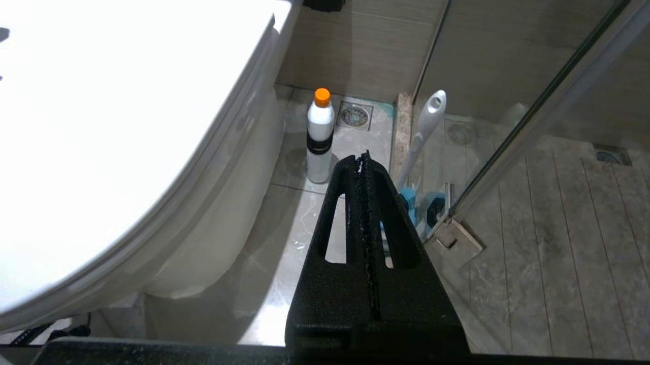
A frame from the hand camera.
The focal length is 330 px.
1. For the floor drain to reach the cleaner, which depth direction relative to the camera is needed: farther or closer?
closer
2. Is the cleaner over 20 millimetres across? (yes/no)
yes
